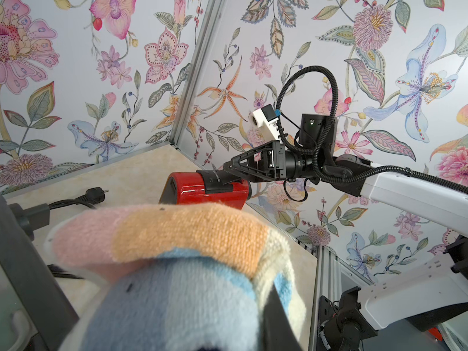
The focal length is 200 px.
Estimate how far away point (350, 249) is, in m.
0.75
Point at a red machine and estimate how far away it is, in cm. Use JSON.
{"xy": [199, 187], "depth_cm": 40.8}
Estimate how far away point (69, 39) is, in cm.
37.8
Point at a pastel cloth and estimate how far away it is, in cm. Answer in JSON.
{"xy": [226, 266], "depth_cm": 7.4}
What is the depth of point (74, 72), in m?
0.41
